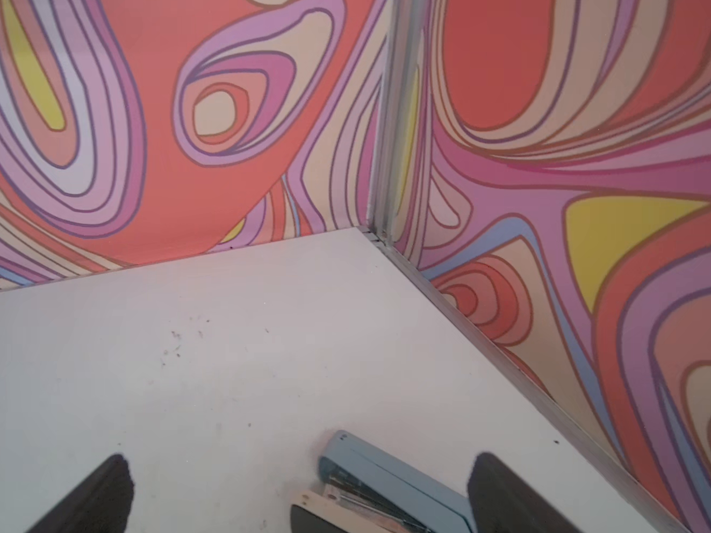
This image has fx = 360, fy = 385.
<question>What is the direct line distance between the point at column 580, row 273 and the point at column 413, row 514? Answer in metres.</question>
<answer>0.243 metres</answer>
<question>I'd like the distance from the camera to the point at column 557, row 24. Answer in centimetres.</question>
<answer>34.7 centimetres</answer>
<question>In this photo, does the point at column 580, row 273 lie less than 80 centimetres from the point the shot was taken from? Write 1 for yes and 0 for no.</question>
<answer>1</answer>
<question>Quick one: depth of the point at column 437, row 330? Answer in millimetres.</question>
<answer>445 millimetres</answer>
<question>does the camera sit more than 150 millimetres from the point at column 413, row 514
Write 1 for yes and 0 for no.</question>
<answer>1</answer>
